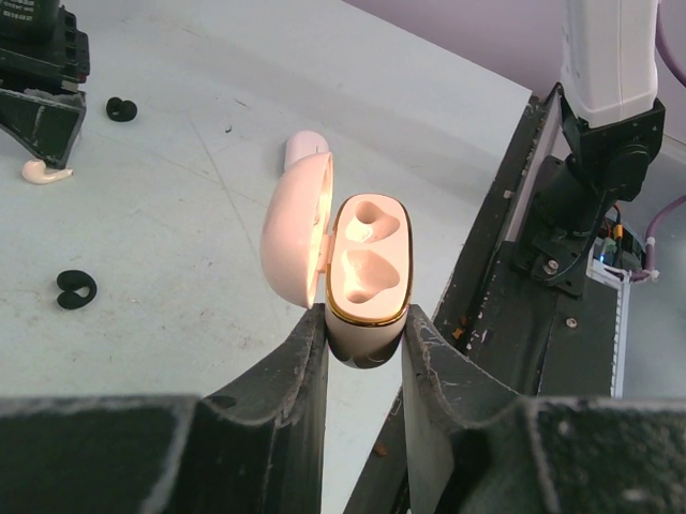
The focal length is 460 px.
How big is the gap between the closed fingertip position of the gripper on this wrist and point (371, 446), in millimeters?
176

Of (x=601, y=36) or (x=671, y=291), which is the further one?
(x=671, y=291)

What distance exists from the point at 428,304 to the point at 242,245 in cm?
15.5

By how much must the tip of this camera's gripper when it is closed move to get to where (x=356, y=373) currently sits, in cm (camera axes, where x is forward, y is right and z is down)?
(17.3, 0.1, 6.3)

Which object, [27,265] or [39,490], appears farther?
[27,265]

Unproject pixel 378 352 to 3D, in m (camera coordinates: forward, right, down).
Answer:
(0.120, 0.010, 0.025)

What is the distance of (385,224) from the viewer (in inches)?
5.48

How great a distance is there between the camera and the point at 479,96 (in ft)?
1.98

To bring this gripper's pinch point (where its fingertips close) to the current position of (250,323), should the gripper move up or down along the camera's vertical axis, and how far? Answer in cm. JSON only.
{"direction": "down", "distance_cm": 2.9}

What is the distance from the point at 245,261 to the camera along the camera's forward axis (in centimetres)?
36.2

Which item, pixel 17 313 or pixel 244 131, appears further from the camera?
pixel 244 131

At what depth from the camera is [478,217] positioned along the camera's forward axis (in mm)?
457

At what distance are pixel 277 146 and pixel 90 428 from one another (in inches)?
17.28

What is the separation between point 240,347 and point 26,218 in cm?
18.5

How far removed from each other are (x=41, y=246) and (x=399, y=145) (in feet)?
1.10

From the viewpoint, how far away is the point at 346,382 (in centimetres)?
31.6

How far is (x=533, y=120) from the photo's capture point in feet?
1.97

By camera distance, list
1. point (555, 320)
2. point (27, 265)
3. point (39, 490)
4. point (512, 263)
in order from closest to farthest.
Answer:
1. point (39, 490)
2. point (27, 265)
3. point (555, 320)
4. point (512, 263)

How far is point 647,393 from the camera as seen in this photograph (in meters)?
0.35

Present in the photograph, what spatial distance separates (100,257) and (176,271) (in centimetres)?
5.3

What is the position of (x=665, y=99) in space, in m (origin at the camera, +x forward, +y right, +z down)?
(0.608, 0.451, -0.222)

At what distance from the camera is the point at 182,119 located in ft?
1.47

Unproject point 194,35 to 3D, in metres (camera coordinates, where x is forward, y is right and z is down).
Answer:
(0.545, -0.171, -0.256)

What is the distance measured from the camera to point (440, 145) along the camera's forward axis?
513 mm

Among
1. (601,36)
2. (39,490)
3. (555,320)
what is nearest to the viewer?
(39,490)

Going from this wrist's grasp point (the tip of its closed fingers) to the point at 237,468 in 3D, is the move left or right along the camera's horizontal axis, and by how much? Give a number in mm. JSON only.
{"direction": "left", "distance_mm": 21}

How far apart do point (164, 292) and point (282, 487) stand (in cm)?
29.2
